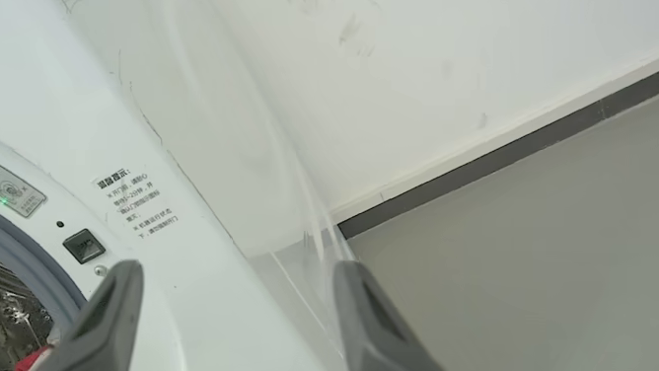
Q1. Does point column 572, row 248 appear deeper in the image than point column 92, row 166?
A1. yep

Q2. Which of point column 514, row 367 or point column 175, row 367 is the shorter distance from the camera?
A2. Point column 175, row 367.

Q3. What's the 3D distance point column 361, row 103 to point column 441, row 84 in cm?
A3. 13.8 centimetres

Q4. Estimate depth: point column 430, row 198. I need it in cm.
A4. Looks like 103.8 centimetres.

